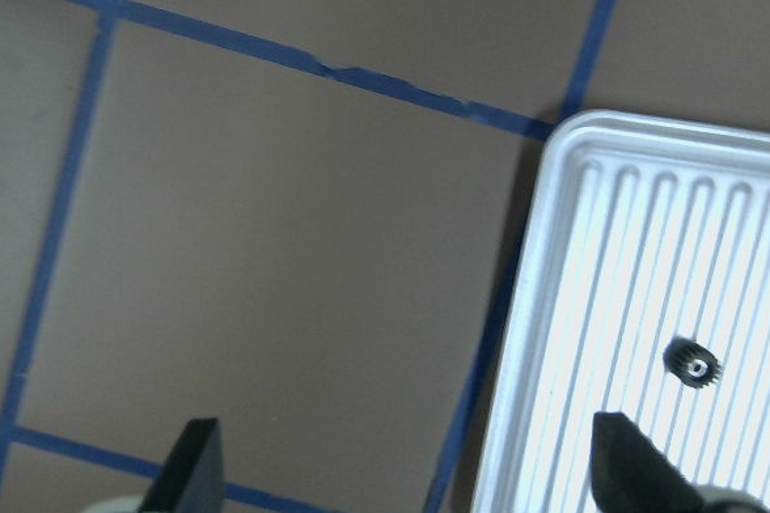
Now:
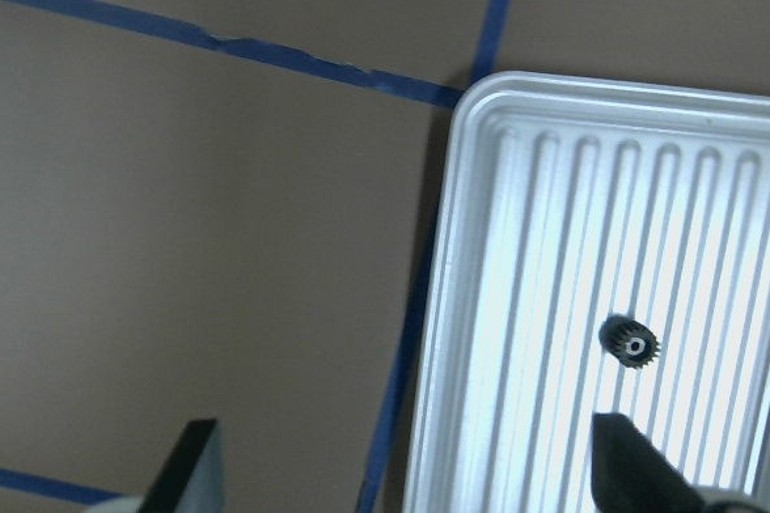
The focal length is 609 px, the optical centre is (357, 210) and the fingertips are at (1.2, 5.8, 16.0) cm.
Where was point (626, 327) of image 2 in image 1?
[690, 350]
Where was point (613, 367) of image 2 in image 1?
[674, 386]
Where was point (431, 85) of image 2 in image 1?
[523, 118]
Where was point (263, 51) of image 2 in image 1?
[369, 80]
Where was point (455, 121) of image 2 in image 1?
[544, 152]
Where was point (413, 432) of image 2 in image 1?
[485, 436]
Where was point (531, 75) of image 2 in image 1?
[617, 114]
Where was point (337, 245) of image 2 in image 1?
[424, 260]
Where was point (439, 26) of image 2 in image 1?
[534, 64]
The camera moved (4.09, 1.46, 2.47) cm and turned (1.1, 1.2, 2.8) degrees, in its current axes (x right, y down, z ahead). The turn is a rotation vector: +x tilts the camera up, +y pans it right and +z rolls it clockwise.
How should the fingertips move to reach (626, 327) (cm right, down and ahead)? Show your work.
In image 1: (690, 350)
Lens distortion: small
Corrected for the turn = (690, 350) rotated by (-1.1, -1.2, -2.8) degrees = (682, 345)
Disparity in x = 682 − 626 = 56 px
Pixels from centre = 682 − 357 = 325 px
Depth = (focal length × move right − pixels from centre × move ahead) / disparity = (609 × 4.09 − 325 × 2.47) / 56 = (2490.81 − 802.75) / 56 = 1688.06 / 56 = 30.1 cm
Right of the camera = (x − centre x) × depth / focal length = (626 − 357) × 30.1 / 609 = 13.3 cm
Down from the camera = (y − centre y) × depth / focal length = (327 − 210) × 30.1 / 609 = 5.8 cm
From the fingertips = (right, down, depth) − fingertips = (13.3, 5.8, 30.1) − (1.2, 5.8, 16.0) = (12.1, 0.0, 14.1) cm
If I closed now, would that point be between the fingertips? no
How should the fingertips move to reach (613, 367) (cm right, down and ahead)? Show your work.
In image 1: (674, 386)
Lens distortion: small
Corrected for the turn = (674, 386) rotated by (-1.1, -1.2, -2.8) degrees = (668, 381)
Disparity in x = 668 − 613 = 55 px
Pixels from centre = 668 − 357 = 311 px
Depth = (focal length × move right − pixels from centre × move ahead) / disparity = (609 × 4.09 − 311 × 2.47) / 55 = (2490.81 − 768.17) / 55 = 1722.64 / 55 = 31.3 cm
Right of the camera = (x − centre x) × depth / focal length = (613 − 357) × 31.3 / 609 = 13.2 cm
Down from the camera = (y − centre y) × depth / focal length = (367 − 210) × 31.3 / 609 = 8.1 cm
From the fingertips = (right, down, depth) − fingertips = (13.2, 8.1, 31.3) − (1.2, 5.8, 16.0) = (12.0, 2.3, 15.3) cm
If I closed now, would that point be between the fingertips? no
